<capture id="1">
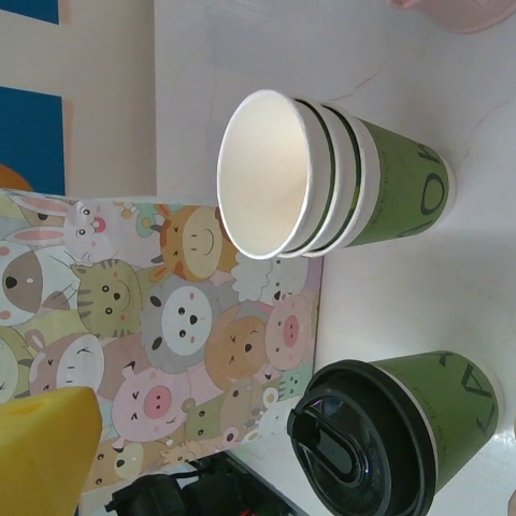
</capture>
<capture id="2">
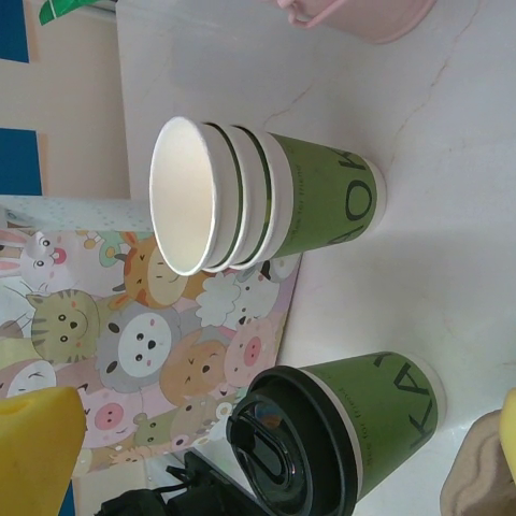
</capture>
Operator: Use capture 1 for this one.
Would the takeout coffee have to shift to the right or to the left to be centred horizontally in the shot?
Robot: left
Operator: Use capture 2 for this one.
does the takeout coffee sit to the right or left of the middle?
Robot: right
